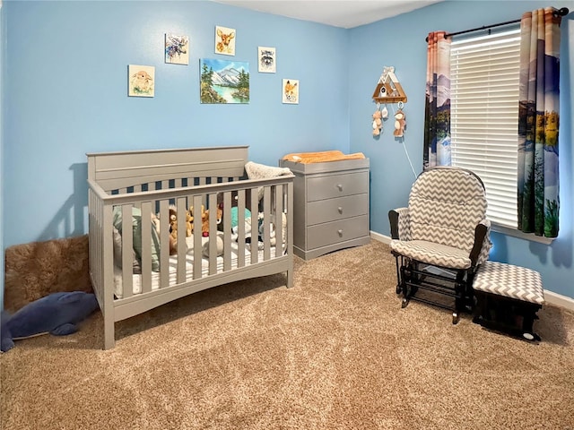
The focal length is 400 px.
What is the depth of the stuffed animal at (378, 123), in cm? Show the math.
Endpoints: (377, 109), (377, 136)
Actual size ≈ 26.2 cm
Size in pixels = 136 − 109 = 27 px
Depth = focal length × actual size ÷ size in pixels = 400 × 26.2 ÷ 27 = 388.1 cm
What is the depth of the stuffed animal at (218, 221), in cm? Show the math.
Endpoints: (221, 203), (203, 236)
Actual size ≈ 28.4 cm
Size in pixels = √((221 − 203)² + (236 − 203)²) = 38 px
Depth = focal length × actual size ÷ size in pixels = 400 × 28.4 ÷ 38 = 298.9 cm
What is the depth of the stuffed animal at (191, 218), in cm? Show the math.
Endpoints: (202, 204), (202, 235)
Actual size ≈ 22.3 cm
Size in pixels = 235 − 204 = 31 px
Depth = focal length × actual size ÷ size in pixels = 400 × 22.3 ÷ 31 = 287.7 cm
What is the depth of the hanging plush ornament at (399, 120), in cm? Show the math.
Endpoints: (400, 102), (399, 138)
Actual size ≈ 33.7 cm
Size in pixels = √((400 − 399)² + (138 − 102)²) = 36 px
Depth = focal length × actual size ÷ size in pixels = 400 × 33.7 ÷ 36 = 374.4 cm
